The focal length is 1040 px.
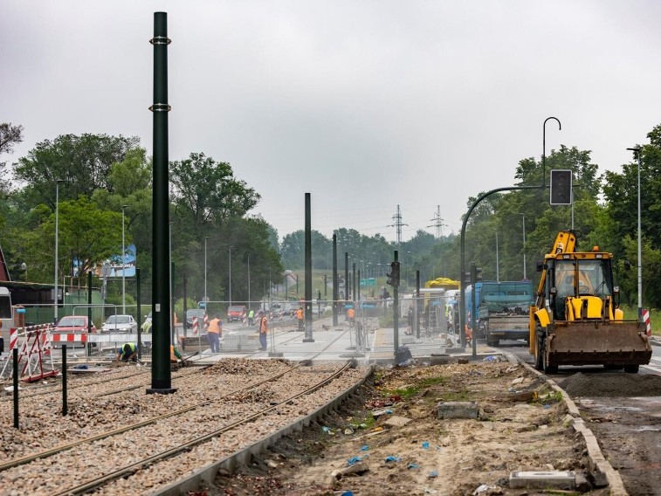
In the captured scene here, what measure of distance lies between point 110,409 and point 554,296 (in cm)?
1257

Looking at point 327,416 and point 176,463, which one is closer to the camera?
point 176,463

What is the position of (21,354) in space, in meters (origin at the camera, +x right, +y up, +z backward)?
(-8.16, -2.80, -27.57)

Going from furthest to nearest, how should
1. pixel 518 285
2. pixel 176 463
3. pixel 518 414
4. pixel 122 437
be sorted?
pixel 518 285
pixel 518 414
pixel 122 437
pixel 176 463

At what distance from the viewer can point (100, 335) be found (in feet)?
120

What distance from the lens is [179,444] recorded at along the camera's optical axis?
1298 cm

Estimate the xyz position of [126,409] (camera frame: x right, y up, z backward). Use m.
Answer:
(-3.46, -2.75, -17.69)

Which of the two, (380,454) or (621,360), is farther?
(621,360)

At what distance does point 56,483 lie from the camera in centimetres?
1020

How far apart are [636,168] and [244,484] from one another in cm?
7023

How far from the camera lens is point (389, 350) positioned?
38144 mm

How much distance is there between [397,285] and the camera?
3486 centimetres

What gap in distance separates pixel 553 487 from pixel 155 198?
14.3m

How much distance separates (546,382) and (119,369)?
15.8 meters

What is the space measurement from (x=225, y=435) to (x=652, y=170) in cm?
7062

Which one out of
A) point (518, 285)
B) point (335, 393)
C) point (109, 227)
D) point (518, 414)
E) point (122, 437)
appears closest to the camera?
point (122, 437)

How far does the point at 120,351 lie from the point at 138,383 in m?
13.4

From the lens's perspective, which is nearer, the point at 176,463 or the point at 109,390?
the point at 176,463

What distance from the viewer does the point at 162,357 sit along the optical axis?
70.8ft

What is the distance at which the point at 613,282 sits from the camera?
85.5 feet

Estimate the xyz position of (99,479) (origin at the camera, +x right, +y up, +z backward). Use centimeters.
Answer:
(-226, -227, -1023)

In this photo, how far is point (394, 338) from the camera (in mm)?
37236

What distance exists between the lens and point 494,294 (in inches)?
2032
